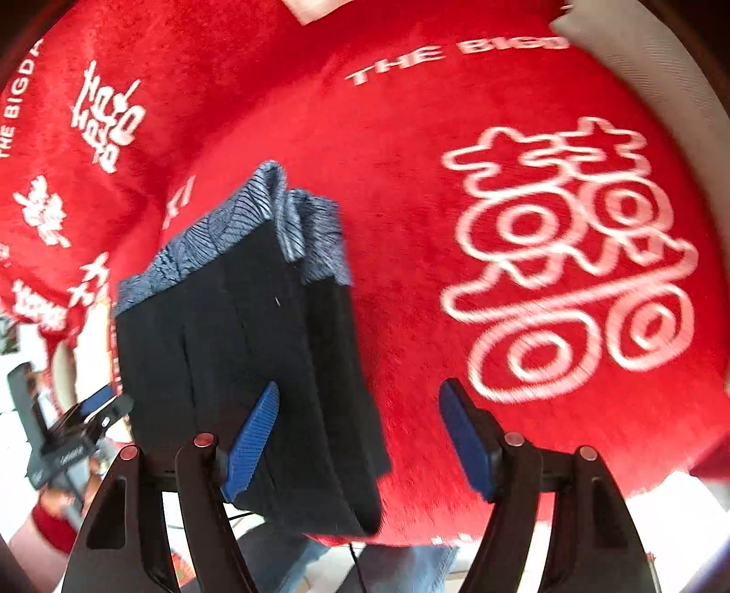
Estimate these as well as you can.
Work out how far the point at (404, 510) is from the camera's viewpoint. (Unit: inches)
6.5 inches
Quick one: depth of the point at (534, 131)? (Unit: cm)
13.6 centimetres
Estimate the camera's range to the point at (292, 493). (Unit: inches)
4.5 inches
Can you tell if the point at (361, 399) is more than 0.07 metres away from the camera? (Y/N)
Y
